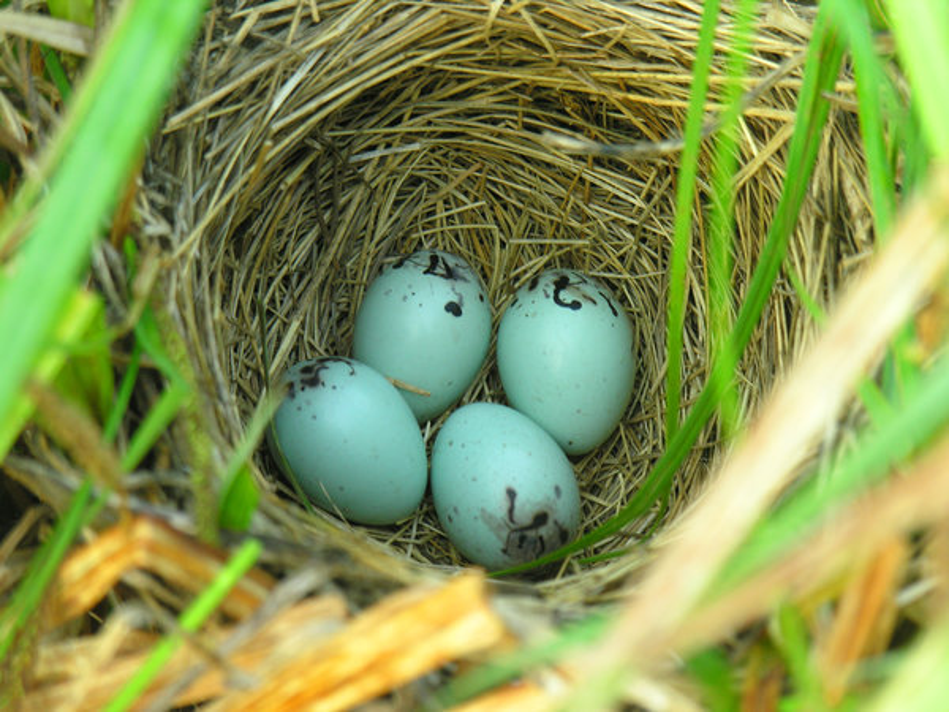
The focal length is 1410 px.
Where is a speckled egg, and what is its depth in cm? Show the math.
Pixel: (568, 358)
Endpoints: (549, 271), (587, 451)
Apparent size = √((587 − 549)² + (451 − 271)²) = 184 px
True size ≈ 2.4 cm
Depth = focal length × true size ÷ apparent size = 1410 × 2.4 ÷ 184 = 18.4 cm
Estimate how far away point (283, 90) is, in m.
0.163
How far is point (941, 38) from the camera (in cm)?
11.1
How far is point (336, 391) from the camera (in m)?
0.173
